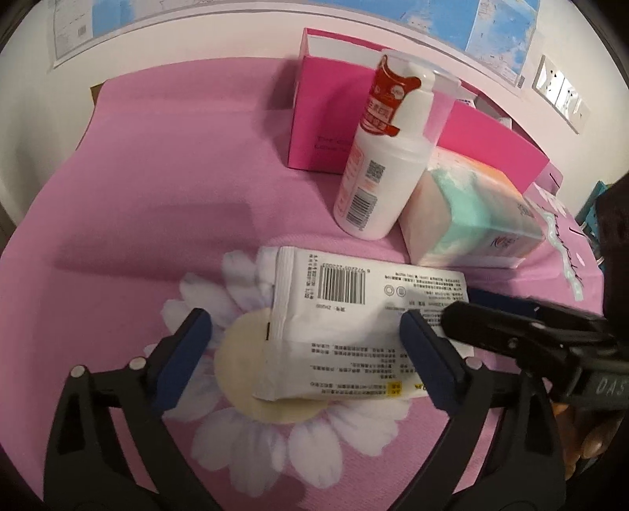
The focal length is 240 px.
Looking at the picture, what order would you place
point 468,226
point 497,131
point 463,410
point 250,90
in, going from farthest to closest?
point 250,90 → point 497,131 → point 468,226 → point 463,410

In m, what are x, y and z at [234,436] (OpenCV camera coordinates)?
(-0.031, 0.084, 0.080)

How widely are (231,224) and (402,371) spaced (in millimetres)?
130

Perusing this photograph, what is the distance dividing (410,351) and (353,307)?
3.5 cm

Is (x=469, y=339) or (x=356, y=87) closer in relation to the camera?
(x=469, y=339)

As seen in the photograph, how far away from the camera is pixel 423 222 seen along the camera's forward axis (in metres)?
0.133

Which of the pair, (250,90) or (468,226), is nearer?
(468,226)

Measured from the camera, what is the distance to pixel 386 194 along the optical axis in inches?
4.99

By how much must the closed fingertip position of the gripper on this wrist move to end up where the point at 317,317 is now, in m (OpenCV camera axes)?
(0.006, -0.002, -0.023)

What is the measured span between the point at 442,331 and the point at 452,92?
0.123 meters

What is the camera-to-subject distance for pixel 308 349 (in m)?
0.098

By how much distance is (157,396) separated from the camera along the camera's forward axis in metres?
0.055

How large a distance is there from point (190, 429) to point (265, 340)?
0.195ft

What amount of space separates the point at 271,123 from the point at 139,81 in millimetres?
247

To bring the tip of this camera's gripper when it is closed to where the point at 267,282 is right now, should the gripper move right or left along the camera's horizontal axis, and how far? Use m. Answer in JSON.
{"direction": "left", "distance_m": 0.020}

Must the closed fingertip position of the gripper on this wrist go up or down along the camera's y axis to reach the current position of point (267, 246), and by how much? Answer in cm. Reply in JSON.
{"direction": "up", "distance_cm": 3.5}

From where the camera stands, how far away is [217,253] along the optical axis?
13.6 centimetres

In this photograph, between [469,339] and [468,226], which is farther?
[468,226]

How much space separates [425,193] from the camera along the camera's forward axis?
0.132m

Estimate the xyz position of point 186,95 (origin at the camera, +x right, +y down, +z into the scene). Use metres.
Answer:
(-0.167, -0.214, 0.264)

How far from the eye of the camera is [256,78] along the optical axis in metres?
0.266

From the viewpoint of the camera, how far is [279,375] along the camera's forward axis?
92 mm

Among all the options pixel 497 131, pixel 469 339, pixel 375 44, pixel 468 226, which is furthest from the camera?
pixel 375 44

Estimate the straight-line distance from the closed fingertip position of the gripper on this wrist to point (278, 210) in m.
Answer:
0.070

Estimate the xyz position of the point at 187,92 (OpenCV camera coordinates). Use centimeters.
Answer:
(-16.7, -21.9, 26.2)

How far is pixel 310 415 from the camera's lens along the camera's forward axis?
0.299ft

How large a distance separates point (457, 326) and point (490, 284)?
0.087 meters
